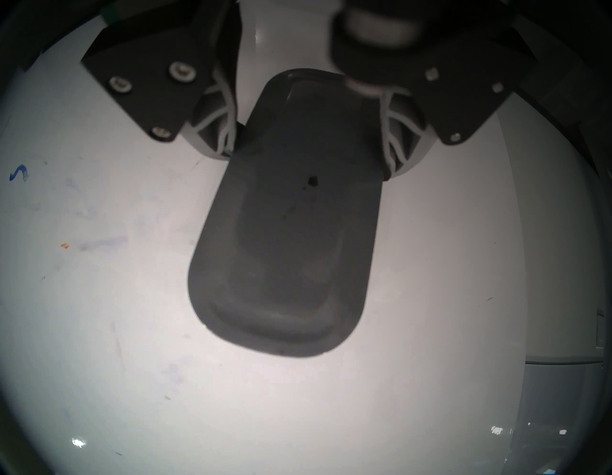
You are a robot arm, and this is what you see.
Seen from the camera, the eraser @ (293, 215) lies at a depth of 87 mm.
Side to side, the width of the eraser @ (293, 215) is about 65 mm.
